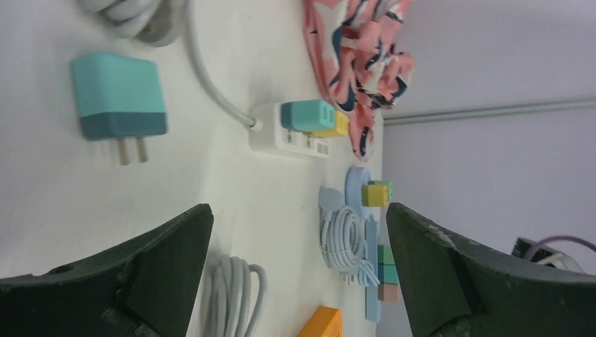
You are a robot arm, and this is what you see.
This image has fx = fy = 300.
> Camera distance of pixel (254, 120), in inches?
Around 12 inches.
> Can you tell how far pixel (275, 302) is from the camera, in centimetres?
Around 35 centimetres.
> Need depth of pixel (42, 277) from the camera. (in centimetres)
Its depth is about 6 centimetres.
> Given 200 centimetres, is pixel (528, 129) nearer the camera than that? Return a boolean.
true
